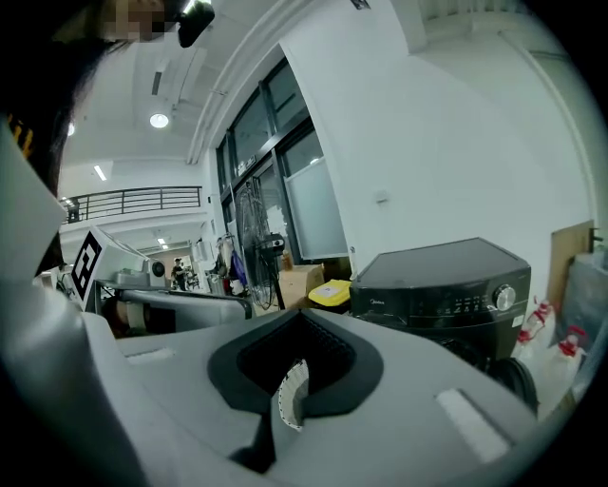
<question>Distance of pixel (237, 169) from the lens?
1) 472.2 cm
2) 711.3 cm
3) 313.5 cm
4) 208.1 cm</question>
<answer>3)</answer>
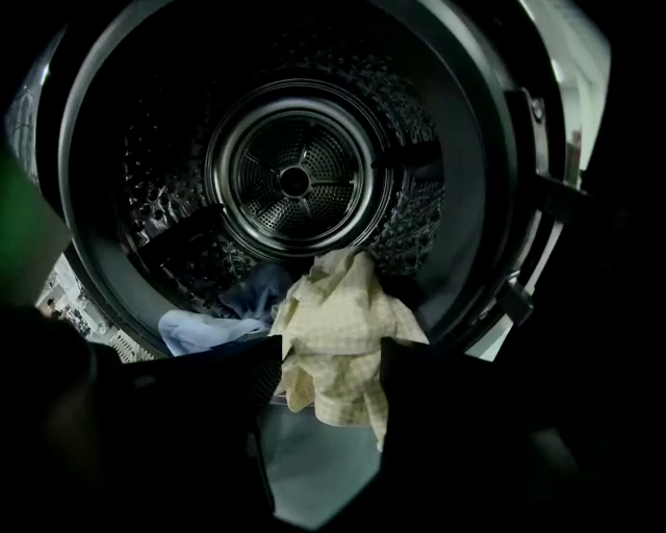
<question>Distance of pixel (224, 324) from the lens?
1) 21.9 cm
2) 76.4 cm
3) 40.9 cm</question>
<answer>1)</answer>
